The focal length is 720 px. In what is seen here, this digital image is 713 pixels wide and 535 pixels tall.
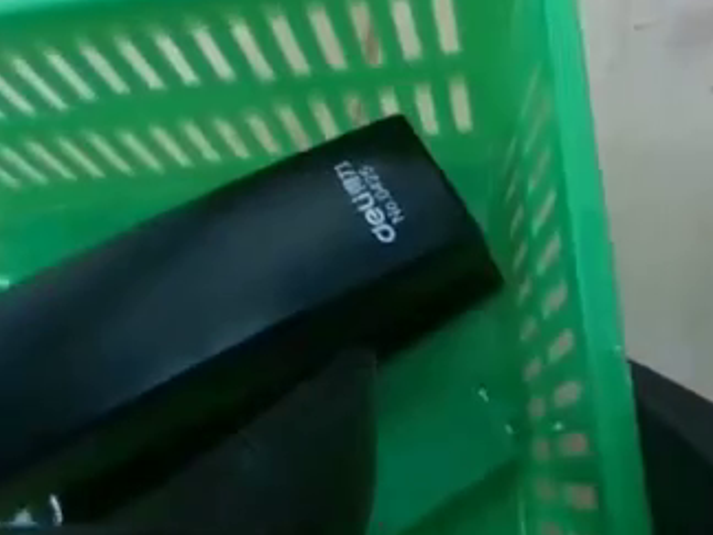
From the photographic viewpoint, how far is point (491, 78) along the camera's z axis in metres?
0.122

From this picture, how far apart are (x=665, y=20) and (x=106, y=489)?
0.141 metres

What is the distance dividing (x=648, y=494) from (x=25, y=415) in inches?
3.44

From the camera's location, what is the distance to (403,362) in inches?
5.46

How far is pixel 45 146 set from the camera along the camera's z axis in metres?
0.151

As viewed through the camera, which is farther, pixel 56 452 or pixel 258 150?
pixel 258 150

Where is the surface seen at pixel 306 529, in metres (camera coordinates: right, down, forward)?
(-0.005, 0.025, 0.069)

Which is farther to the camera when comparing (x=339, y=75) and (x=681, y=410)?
(x=339, y=75)

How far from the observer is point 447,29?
0.114 meters

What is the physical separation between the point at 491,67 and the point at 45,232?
108 mm

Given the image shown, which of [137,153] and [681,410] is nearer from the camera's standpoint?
[681,410]

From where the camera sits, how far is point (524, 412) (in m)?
0.131

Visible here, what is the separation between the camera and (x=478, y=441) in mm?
133

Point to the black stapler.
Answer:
(128,348)

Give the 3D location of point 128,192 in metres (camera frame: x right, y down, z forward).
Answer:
(-0.051, -0.017, 0.164)

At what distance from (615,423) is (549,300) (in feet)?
0.085

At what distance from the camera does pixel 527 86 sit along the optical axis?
10.6 cm

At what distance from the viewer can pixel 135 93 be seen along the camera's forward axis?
0.437 ft
